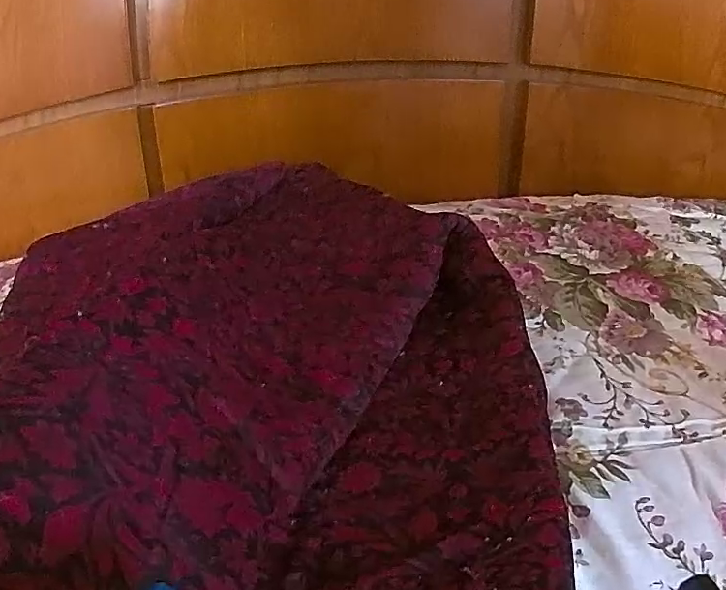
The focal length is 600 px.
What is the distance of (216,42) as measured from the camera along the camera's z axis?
0.603 m

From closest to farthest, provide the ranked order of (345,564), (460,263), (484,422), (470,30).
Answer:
1. (345,564)
2. (484,422)
3. (460,263)
4. (470,30)

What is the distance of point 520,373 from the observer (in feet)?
0.925

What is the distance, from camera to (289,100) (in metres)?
0.644

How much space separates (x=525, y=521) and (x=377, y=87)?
0.539m

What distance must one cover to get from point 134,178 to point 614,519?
0.610 metres

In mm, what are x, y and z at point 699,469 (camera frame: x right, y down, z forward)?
(190, 92, 290)

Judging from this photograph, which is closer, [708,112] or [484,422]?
[484,422]

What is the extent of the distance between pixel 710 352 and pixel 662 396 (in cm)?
9.0

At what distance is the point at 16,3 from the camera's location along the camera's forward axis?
0.538 m

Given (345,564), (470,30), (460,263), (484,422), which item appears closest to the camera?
(345,564)

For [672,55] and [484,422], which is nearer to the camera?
[484,422]

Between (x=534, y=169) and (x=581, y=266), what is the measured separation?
22.8cm

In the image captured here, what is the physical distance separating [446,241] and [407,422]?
0.394 feet

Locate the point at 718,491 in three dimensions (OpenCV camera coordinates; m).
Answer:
(0.195, 0.101, 0.274)

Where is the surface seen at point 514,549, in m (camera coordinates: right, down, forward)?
(0.055, 0.091, 0.198)

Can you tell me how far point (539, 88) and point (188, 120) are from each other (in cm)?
39.5

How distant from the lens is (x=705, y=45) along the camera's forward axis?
613mm

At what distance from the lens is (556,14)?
23.63 inches

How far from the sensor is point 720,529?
252 millimetres

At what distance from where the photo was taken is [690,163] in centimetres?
70.0

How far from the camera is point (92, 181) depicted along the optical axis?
65.1 cm
